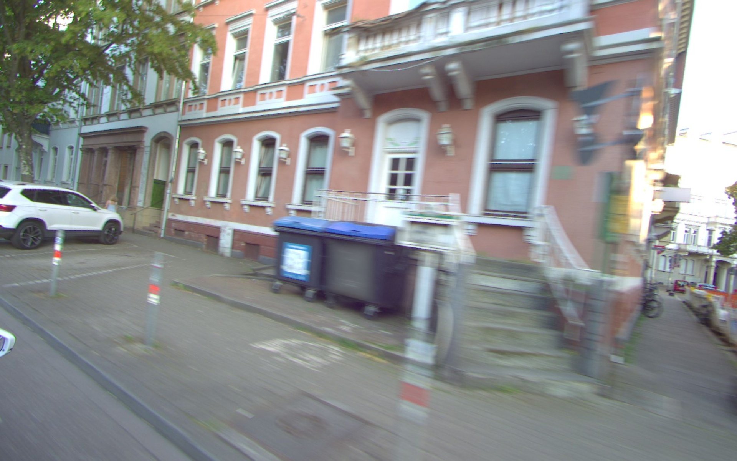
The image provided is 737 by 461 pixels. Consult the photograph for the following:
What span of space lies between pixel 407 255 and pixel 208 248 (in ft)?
33.8

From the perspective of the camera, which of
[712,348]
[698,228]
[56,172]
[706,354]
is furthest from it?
[698,228]

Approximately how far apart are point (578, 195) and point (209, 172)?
40.8ft

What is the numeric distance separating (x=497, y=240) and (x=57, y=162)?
94.2 ft

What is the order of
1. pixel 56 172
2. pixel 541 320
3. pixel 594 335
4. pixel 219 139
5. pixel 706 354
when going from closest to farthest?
pixel 594 335 → pixel 541 320 → pixel 706 354 → pixel 219 139 → pixel 56 172

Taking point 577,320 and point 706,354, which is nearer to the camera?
point 577,320

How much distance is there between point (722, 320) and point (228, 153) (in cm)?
1727

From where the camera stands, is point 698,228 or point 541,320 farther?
point 698,228

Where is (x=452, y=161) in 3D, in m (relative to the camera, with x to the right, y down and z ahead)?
(1.72, -1.60, 7.93)

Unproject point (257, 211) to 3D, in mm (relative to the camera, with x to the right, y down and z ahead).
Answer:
(-3728, -920, 12556)

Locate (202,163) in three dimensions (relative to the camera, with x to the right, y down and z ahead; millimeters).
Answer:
(-6461, -2870, 14599)

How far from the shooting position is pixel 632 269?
27.6 feet

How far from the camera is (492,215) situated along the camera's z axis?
7.54 meters

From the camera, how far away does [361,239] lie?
225 inches

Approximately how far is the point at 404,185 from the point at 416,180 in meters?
0.54

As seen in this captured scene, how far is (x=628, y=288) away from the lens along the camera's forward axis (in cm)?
740

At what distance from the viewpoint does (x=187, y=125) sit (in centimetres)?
1531

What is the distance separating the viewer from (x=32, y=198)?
9388mm

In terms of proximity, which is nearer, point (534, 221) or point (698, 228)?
point (534, 221)

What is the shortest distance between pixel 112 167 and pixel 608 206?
2191cm

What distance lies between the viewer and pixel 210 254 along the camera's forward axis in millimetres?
12885

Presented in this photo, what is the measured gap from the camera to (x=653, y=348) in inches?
300

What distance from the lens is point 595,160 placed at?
467 cm
